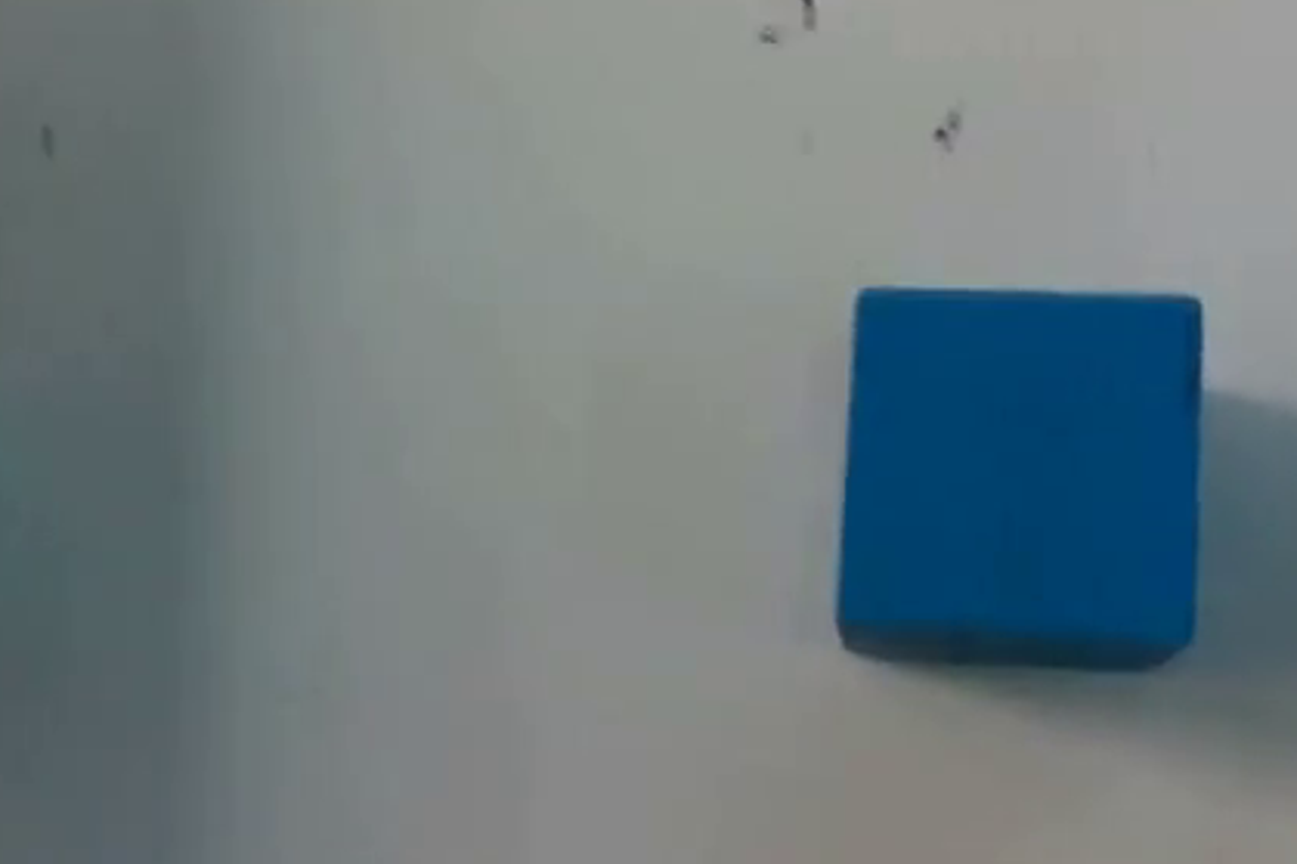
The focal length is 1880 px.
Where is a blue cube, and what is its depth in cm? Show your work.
Pixel: (1026, 422)
Opposite edges: (845, 473), (1195, 483)
Size in the image = √((1195 - 845)² + (483 - 473)²) = 350 px
Actual size ≈ 4.7 cm
Distance from the camera = focal length · actual size / size in the image = 1880 · 4.7 / 350 = 25.2 cm
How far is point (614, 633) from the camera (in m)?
0.32
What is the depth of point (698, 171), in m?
0.34
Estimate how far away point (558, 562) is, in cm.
32.9
